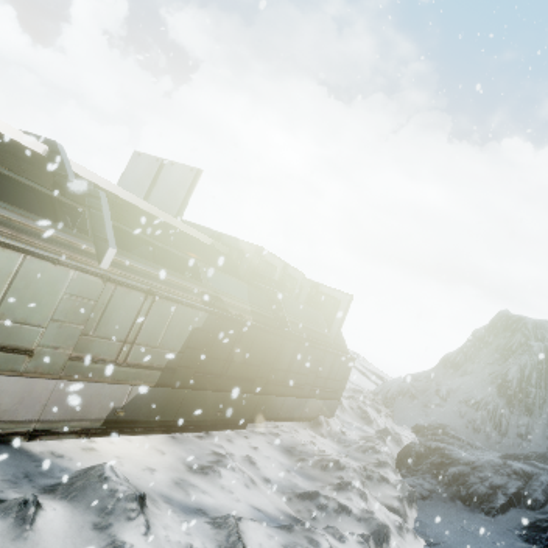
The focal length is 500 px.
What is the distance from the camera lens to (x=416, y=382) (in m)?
38.5

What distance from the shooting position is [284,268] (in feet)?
58.9

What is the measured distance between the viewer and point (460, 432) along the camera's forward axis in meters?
30.9

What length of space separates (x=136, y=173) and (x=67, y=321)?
12.2m

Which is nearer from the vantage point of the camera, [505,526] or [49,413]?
[49,413]

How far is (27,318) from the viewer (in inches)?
315

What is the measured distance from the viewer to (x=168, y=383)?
11361 mm

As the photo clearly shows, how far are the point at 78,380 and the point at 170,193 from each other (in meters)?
10.6

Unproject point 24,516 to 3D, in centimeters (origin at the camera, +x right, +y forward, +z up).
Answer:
(-282, 640, -274)

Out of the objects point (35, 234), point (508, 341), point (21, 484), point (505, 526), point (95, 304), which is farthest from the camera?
point (508, 341)

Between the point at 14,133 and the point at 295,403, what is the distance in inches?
464

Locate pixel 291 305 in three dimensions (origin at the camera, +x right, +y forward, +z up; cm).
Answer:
(62, 1527, -91)

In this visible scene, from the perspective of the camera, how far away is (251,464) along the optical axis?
12.5m

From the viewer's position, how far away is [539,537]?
1523 centimetres

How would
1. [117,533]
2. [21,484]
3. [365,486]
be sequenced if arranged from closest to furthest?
[117,533], [21,484], [365,486]

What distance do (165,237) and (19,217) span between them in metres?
5.30

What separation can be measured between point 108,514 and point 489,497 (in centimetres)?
1494

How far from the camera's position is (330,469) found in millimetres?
13982

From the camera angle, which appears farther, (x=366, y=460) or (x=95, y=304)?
(x=366, y=460)

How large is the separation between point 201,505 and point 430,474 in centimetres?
1278

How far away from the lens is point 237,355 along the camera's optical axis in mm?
13332

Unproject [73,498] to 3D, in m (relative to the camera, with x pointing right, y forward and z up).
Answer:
(-2.53, 7.11, -2.87)

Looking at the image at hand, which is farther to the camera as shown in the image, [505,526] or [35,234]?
[505,526]
